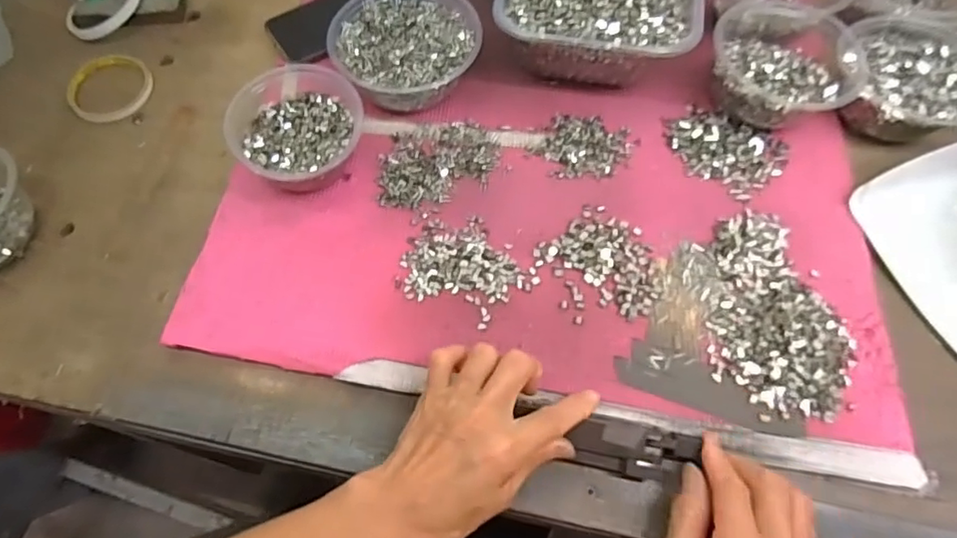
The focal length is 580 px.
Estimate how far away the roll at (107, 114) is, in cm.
59.8
